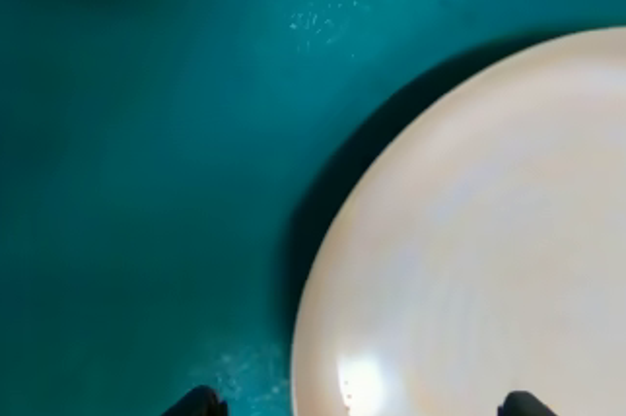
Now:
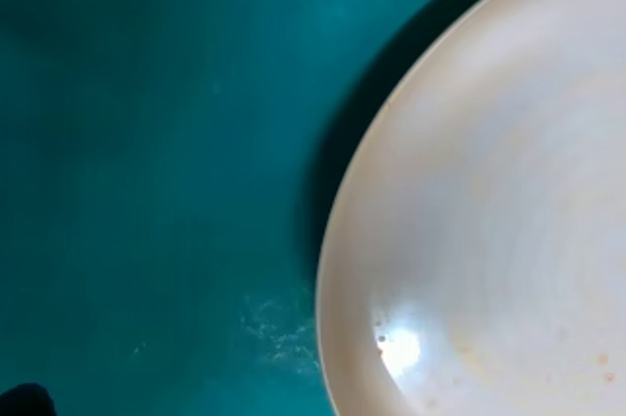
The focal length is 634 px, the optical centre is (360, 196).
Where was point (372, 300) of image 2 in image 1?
[340, 361]
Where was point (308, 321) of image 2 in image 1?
[282, 382]
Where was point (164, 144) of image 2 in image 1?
[151, 227]
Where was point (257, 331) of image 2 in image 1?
[234, 393]
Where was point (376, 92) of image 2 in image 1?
[342, 177]
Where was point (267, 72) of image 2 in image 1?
[245, 162]
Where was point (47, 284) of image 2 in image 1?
[38, 357]
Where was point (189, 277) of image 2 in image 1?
[172, 345]
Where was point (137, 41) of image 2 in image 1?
[128, 137]
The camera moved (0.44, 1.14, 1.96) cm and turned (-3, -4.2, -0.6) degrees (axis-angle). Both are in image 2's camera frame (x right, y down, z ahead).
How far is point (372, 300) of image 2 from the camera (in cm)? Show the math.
Same point in image 1: (340, 361)
Lens distortion: small
Corrected for the turn = (340, 361) rotated by (3, 4.2, 0.6) degrees = (385, 326)
Shift in y = 326 − 300 = 26 px
Pixels from centre = 326 − 196 = 130 px
Depth = (focal length × move down − pixels from centre × move ahead) ÷ shift = (634 × 1.14 − 130 × 1.96) ÷ 26 = (722.76 − 254.8) ÷ 26 = 467.96 ÷ 26 = 18.0 cm
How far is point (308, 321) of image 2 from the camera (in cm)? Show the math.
Same point in image 1: (282, 382)
Lens distortion: small
Corrected for the turn = (282, 382) rotated by (3, 4.2, 0.6) degrees = (328, 345)
Shift in y = 345 − 321 = 24 px
Pixels from centre = 345 − 196 = 149 px
Depth = (focal length × move down − pixels from centre × move ahead) ÷ shift = (634 × 1.14 − 149 × 1.96) ÷ 24 = (722.76 − 292.04) ÷ 24 = 430.72 ÷ 24 = 17.9 cm
